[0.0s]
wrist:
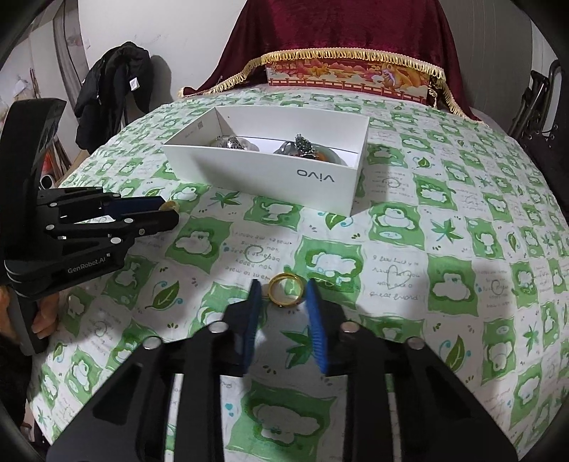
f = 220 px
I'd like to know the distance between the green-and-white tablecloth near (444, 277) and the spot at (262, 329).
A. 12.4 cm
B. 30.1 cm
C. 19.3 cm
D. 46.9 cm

A

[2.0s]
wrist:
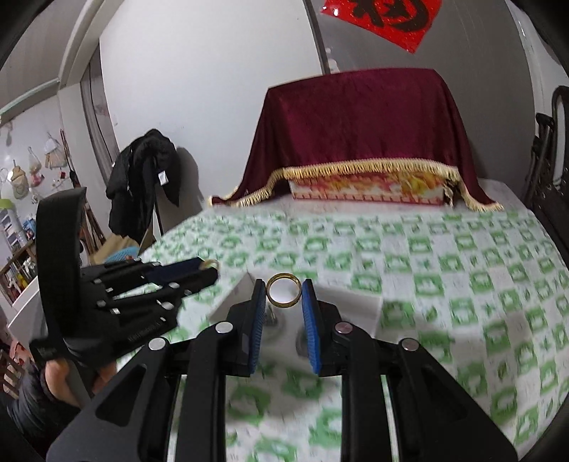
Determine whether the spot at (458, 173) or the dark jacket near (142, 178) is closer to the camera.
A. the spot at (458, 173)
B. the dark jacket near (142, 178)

A

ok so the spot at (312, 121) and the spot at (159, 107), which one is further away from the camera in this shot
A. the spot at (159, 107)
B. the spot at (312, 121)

A

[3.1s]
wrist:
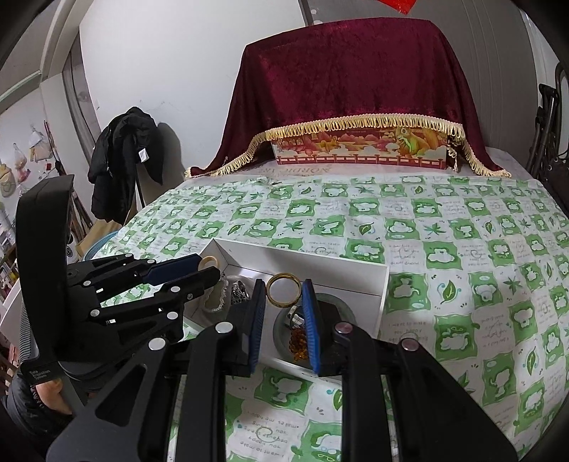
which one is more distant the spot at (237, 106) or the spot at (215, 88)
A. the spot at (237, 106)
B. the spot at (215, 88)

B

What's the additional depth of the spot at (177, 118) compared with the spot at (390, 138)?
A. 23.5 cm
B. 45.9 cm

B

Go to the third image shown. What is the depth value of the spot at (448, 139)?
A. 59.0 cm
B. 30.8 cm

B

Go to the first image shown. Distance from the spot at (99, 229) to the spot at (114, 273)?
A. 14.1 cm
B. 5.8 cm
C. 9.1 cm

B

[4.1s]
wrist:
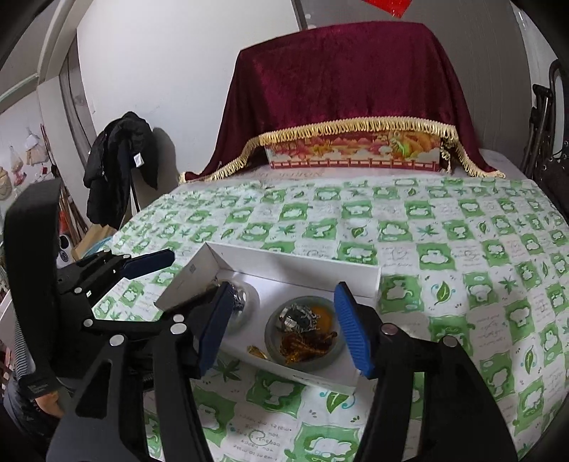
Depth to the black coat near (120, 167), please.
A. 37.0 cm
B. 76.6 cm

B

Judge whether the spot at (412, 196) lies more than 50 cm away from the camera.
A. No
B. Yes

A

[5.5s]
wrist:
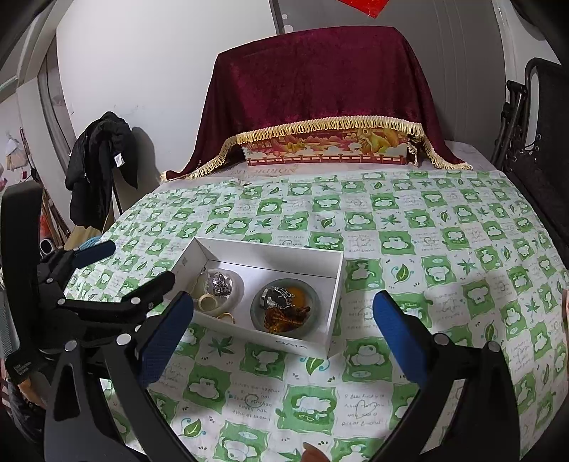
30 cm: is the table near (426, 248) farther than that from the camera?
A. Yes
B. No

B

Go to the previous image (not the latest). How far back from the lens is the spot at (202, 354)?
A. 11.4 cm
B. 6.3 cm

B

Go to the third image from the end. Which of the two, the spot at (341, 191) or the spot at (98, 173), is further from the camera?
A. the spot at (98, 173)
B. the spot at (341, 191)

A

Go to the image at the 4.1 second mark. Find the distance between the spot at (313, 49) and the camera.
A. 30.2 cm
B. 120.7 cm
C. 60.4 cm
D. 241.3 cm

A

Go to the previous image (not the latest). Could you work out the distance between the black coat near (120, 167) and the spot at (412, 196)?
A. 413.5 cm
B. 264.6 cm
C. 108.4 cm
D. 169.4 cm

C

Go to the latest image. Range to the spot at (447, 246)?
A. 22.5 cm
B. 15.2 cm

A

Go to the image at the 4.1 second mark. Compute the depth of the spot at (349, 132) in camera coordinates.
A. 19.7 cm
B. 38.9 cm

B

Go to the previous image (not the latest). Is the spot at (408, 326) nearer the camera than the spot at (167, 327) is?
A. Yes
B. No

B

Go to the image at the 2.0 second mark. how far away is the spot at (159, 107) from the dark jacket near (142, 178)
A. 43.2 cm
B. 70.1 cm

A

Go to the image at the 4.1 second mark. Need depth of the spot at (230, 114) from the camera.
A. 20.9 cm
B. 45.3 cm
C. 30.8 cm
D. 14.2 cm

B

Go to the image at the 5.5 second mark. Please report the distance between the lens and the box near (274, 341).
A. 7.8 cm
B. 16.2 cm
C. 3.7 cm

B

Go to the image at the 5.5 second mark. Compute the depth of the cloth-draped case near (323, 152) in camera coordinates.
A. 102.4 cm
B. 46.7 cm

B

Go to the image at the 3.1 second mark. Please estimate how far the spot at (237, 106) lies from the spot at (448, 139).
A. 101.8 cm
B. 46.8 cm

B

